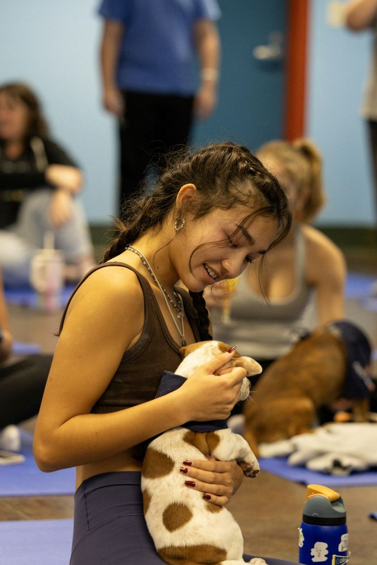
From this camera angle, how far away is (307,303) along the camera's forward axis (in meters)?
7.69

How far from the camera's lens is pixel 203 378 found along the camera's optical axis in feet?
12.3

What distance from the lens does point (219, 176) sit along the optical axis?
12.9 ft

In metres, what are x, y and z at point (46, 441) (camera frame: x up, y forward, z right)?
(-0.24, 3.81, -0.22)

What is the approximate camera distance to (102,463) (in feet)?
13.0

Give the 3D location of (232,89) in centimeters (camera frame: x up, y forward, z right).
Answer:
(138, 1792, 31)

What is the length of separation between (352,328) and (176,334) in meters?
3.27

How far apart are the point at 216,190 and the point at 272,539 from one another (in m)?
1.84

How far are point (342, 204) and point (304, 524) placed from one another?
543 inches

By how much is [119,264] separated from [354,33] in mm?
13360

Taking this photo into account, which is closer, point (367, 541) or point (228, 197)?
point (228, 197)

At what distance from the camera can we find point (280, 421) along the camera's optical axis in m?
7.08

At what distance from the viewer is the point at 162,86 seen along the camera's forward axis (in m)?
14.1

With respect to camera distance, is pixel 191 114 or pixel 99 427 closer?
pixel 99 427

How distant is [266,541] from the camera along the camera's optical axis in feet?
18.3

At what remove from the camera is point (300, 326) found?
7.79 m

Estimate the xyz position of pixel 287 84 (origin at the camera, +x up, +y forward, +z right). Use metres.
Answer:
(1.43, 18.10, 0.72)

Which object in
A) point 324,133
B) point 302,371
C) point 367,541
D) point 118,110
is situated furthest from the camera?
point 324,133

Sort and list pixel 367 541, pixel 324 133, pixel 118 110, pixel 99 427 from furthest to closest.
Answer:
pixel 324 133, pixel 118 110, pixel 367 541, pixel 99 427

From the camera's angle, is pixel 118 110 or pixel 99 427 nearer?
pixel 99 427

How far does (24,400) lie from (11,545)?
59.0 inches

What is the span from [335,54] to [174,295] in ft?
45.9

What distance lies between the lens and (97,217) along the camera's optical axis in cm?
1706
